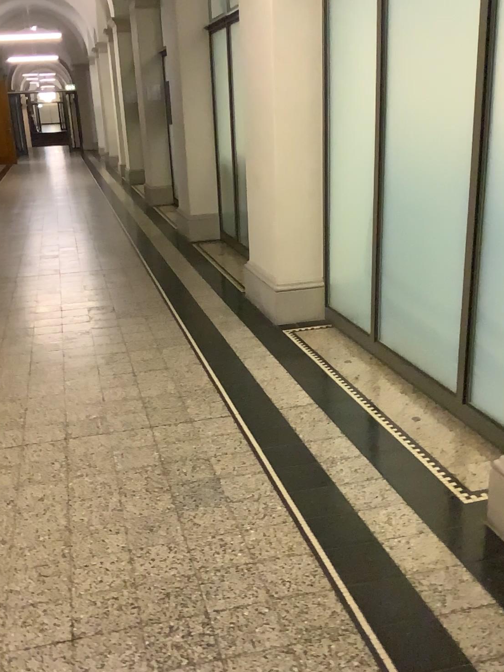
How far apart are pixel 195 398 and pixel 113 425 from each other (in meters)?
0.49

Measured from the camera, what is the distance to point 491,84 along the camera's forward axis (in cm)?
295

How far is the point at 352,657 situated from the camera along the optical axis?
1.96 m

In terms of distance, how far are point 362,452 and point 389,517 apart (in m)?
0.52

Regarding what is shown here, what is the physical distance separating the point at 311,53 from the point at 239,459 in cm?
268

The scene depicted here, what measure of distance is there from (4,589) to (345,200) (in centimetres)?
331

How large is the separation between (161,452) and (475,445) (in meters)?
1.36

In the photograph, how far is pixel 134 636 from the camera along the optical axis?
2.07 meters

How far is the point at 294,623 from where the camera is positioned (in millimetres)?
2111

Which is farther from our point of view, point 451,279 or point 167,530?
point 451,279

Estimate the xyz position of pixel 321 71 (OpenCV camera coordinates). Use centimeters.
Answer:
(44, -168, 470)

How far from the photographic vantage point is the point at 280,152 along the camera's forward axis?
479 cm

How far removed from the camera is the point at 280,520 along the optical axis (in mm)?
2645

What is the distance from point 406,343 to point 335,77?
1.87m

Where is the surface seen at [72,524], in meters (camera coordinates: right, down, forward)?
(-0.67, 0.70, 2.65)

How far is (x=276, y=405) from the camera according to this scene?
3668 millimetres

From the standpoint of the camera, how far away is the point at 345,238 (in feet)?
15.8

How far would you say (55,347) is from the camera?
4.65m

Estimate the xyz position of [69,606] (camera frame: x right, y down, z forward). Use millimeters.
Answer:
(-570, 843, 2210)
